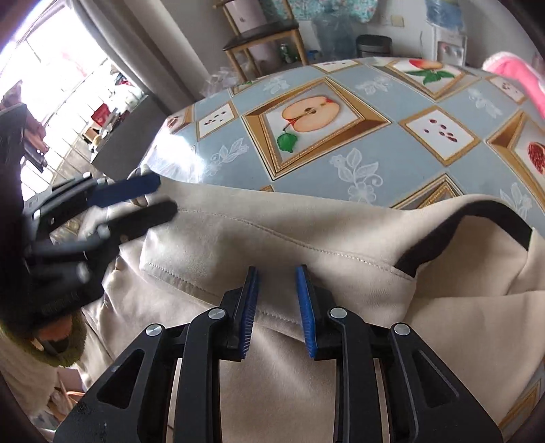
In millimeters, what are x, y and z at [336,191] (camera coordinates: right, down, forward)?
(48, -27, 162)

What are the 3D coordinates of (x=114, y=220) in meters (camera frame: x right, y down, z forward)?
(-0.092, -0.003, 0.093)

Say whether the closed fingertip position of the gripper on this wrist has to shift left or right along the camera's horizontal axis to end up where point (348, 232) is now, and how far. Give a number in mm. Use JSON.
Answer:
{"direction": "right", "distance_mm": 42}

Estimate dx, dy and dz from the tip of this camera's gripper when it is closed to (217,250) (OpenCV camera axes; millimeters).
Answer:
(-39, -20, 2)

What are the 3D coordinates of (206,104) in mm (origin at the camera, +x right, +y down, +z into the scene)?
(-130, -225, 326)

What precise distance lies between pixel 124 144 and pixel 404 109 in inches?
55.77

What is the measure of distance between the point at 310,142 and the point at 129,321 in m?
0.26

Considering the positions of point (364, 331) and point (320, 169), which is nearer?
point (364, 331)

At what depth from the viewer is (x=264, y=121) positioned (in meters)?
0.23

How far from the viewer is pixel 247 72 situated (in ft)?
3.72

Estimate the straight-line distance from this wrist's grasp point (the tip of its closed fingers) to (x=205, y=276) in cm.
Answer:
4.8

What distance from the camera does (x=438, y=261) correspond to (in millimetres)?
102

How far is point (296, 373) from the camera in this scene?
9.8cm

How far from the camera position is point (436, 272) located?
0.329 feet

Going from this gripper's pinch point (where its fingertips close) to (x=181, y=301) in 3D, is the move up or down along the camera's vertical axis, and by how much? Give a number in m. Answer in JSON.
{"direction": "down", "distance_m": 0.026}

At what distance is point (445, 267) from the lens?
0.325ft

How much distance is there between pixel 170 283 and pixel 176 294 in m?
0.02

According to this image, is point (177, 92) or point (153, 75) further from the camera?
point (177, 92)

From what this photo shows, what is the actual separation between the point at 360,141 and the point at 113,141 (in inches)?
54.38

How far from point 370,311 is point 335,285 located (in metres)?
0.03

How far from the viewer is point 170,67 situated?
1.07 meters

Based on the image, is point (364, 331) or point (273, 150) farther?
point (273, 150)

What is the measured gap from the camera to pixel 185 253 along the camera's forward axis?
0.450 feet

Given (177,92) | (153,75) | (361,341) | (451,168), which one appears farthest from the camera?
(177,92)

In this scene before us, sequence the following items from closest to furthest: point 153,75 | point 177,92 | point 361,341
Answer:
point 361,341
point 153,75
point 177,92

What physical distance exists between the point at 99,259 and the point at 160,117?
54.64 inches

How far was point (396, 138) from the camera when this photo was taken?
16.2 cm
